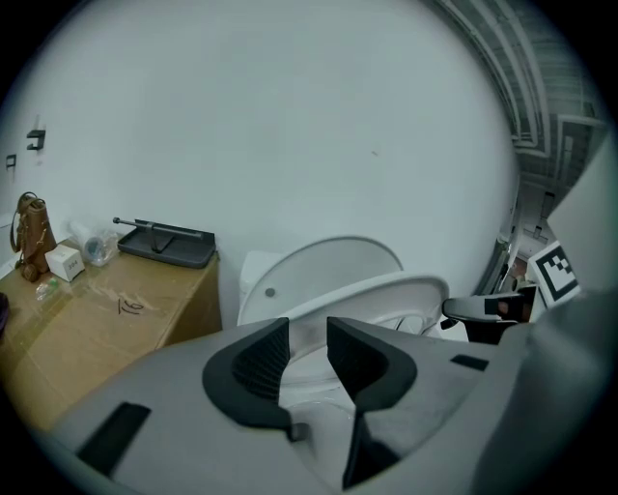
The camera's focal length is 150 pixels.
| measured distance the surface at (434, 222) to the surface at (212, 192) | 33.2 in |
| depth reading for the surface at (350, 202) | 16.6 in |
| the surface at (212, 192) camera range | 13.1 in |
